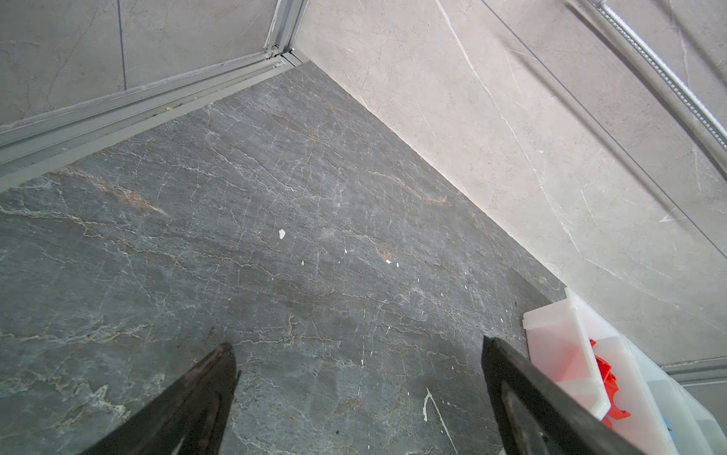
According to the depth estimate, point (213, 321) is 7.2 in from the camera.
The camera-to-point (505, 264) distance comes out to 18.4 in.
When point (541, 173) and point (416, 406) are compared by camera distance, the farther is point (541, 173).
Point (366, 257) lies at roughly 11.6 in from the camera.
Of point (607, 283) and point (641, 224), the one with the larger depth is point (607, 283).
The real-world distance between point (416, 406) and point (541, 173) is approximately 18.1 in.
